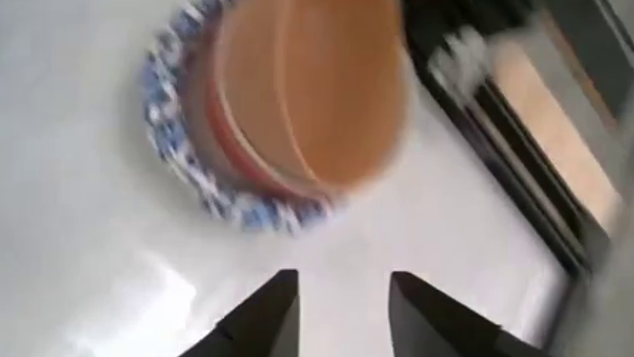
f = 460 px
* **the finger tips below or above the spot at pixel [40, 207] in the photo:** below
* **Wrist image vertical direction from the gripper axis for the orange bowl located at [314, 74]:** up
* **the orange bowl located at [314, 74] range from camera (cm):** 33
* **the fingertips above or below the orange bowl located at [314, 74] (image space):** below
